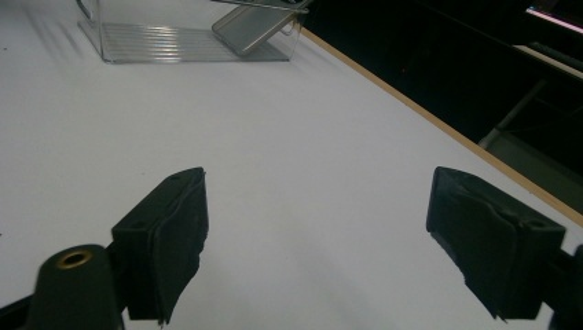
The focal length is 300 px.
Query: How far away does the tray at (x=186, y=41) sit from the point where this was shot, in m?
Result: Depth: 0.361 metres.
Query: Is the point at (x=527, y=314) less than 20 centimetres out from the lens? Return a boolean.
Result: True
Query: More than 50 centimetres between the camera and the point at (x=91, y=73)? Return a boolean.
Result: False
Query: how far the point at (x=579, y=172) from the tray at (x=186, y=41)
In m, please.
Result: 1.774 metres
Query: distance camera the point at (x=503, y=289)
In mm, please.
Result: Maybe 65 millimetres.
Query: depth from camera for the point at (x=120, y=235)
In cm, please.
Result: Its depth is about 6.2 centimetres.
